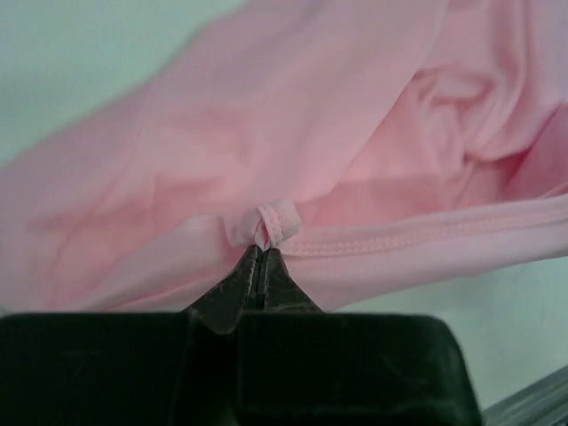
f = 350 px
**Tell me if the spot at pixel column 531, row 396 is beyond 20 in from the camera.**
No

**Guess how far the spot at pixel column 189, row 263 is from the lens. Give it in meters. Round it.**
0.16 m or so.

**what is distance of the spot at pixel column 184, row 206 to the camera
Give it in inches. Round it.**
Estimated at 8 in.

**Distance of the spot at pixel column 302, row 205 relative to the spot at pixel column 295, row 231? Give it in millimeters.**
approx 68 mm

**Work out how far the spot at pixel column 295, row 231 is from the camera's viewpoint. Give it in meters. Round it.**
That's 0.16 m.

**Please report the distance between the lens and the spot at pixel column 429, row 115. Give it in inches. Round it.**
Around 11 in.

